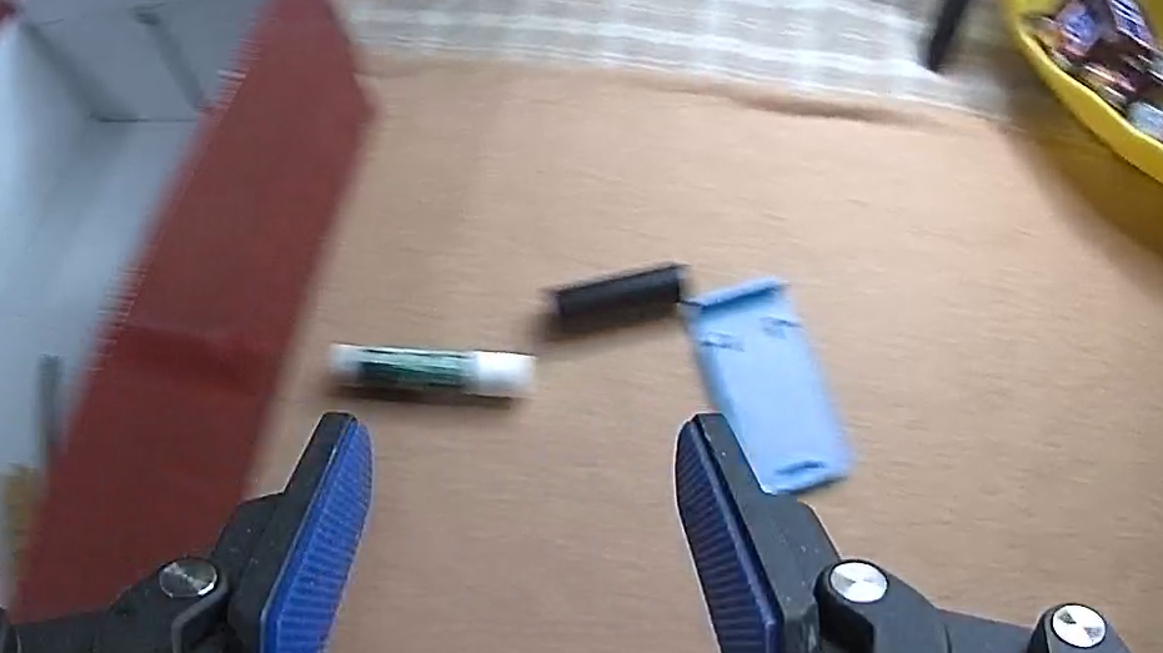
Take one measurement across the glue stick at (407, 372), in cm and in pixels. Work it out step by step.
True span: about 7.7 cm
Edge pixels: (328, 369), (534, 378)
Span in pixels = sqrt((534 - 328)^2 + (378 - 369)^2) = 206 px
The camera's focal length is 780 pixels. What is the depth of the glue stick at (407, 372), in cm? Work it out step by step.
Distance from the camera = focal length * true span / span in pixels = 780 * 7.7 / 206 = 29.2 cm
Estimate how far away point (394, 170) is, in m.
0.34
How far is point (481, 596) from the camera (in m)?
0.24
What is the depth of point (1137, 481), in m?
0.21
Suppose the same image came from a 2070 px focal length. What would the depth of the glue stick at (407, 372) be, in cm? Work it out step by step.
Distance from the camera = focal length * true span / span in pixels = 2070 * 7.7 / 206 = 77.4 cm
